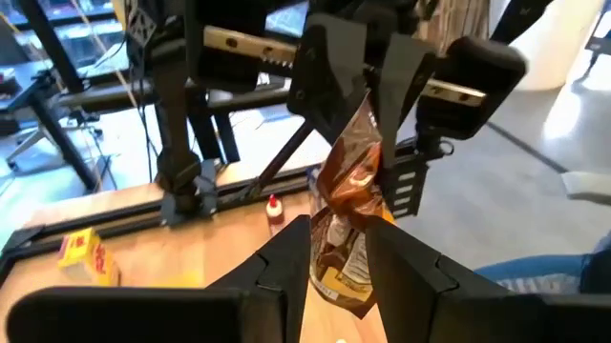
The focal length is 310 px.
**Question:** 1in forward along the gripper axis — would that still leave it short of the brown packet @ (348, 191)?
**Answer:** no

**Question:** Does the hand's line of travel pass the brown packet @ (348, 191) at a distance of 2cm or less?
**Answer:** yes

